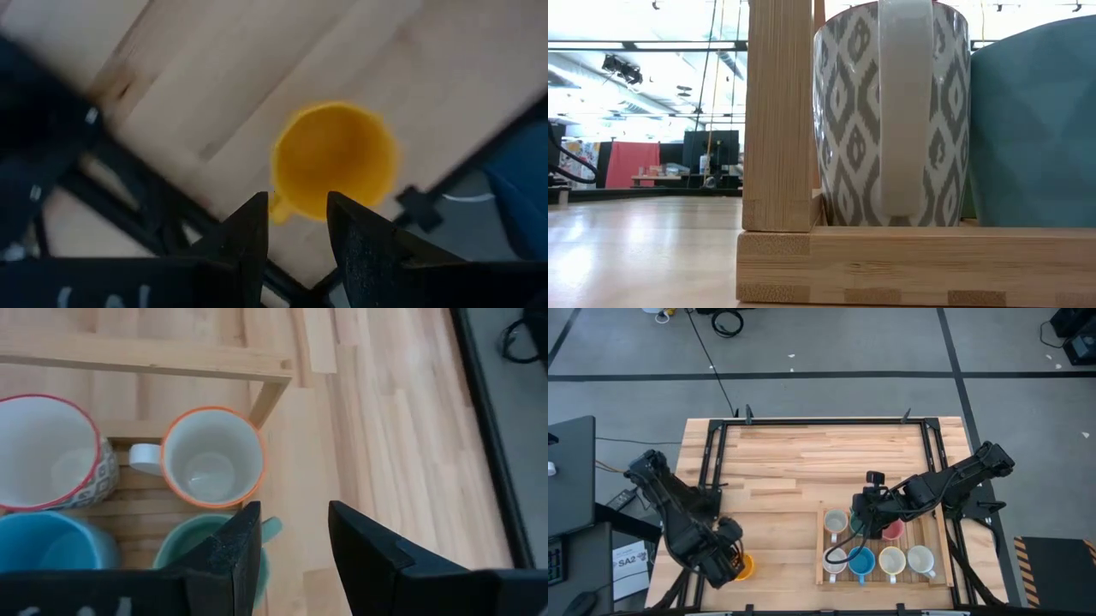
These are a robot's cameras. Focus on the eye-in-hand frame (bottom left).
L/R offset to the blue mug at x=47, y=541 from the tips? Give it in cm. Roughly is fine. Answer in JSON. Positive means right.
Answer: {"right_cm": -22}
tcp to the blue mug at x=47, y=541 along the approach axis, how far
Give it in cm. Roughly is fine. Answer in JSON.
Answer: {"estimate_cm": 12}
